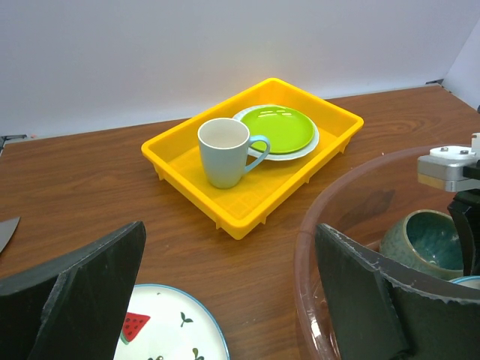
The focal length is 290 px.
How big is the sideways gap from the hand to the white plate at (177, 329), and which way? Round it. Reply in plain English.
The left/right displacement of the white plate at (177, 329) relative to the tool tip is 7 centimetres to the left.
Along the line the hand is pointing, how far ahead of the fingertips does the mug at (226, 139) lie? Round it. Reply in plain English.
Moving straight along its axis, the tool tip reaches the level of the mug at (226, 139) after 31 centimetres.
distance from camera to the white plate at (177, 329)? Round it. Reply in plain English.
From the viewpoint of this photo, the white plate at (177, 329) is 33 centimetres away.
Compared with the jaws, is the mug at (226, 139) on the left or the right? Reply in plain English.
With the gripper as reference, the mug at (226, 139) sits to the left.
